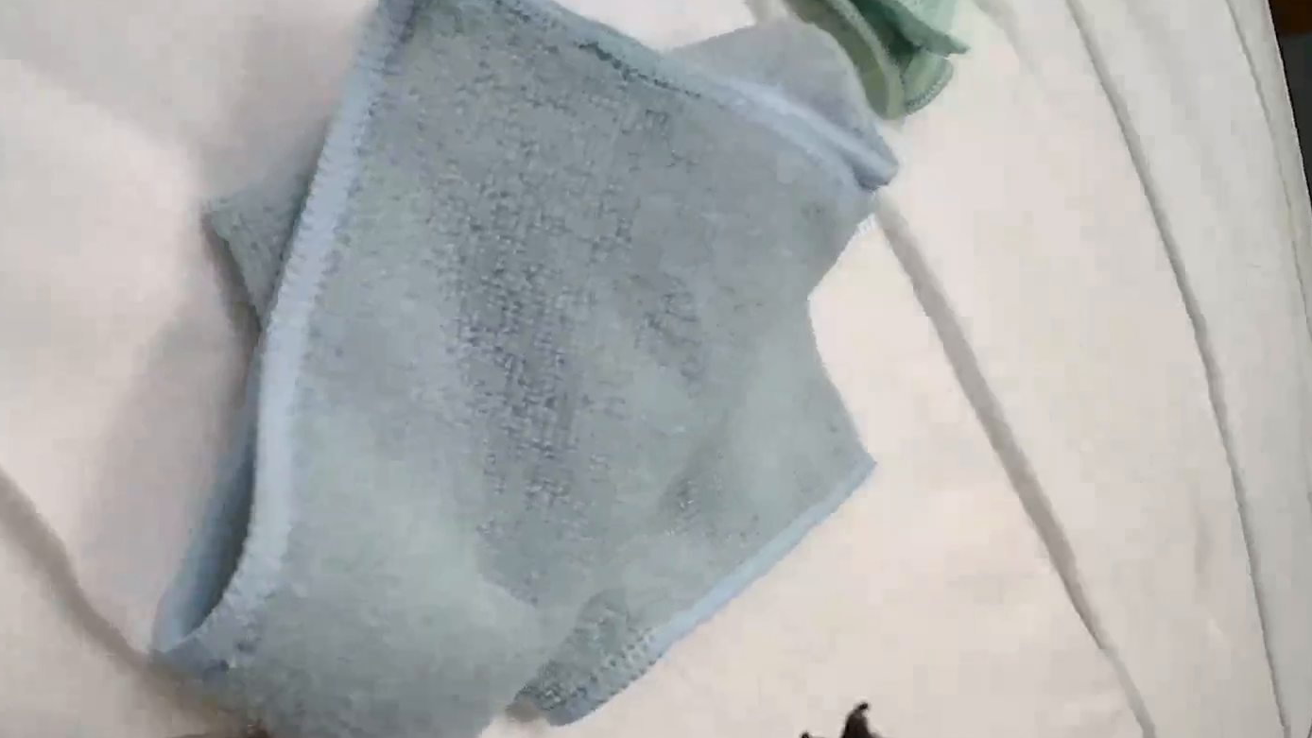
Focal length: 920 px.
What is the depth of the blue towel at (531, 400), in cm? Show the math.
Physical span ≈ 12.2 cm
Endpoints: (490, 721), (580, 18)
Span in pixels = √((580 − 490)² + (721 − 18)²) = 709 px
Distance from the camera = focal length × physical span ÷ span in pixels = 920 × 12.2 ÷ 709 = 15.8 cm
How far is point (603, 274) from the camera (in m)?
0.162
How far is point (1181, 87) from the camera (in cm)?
50.0
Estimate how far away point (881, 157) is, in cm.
19.2
